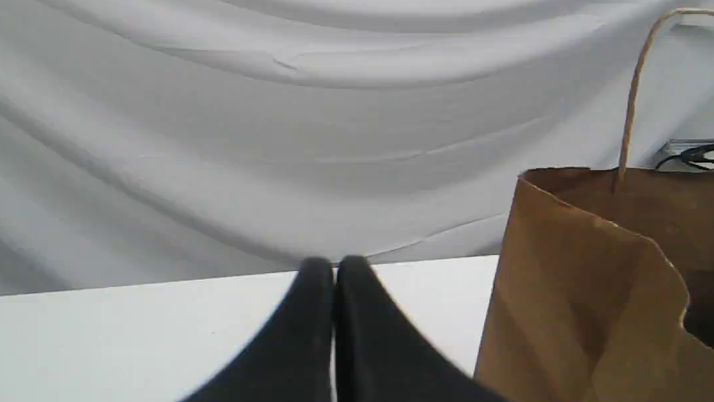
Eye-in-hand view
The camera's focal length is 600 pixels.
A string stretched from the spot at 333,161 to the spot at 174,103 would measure 0.350 metres.
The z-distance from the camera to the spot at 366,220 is 1.382 metres.
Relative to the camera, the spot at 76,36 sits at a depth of 0.985 metres.
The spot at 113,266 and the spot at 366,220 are 0.554 metres apart.
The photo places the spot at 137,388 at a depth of 0.555 metres.
